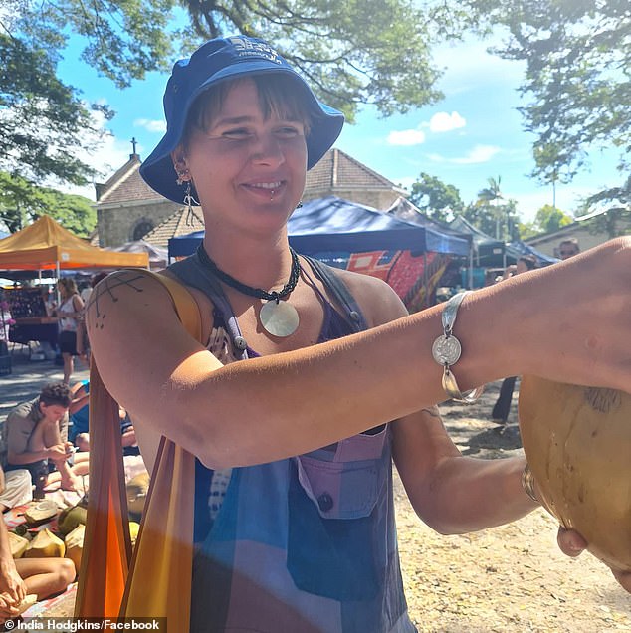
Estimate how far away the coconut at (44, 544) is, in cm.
334.2
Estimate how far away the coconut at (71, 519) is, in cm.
369.9
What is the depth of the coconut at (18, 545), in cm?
332.2
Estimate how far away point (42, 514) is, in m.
3.912
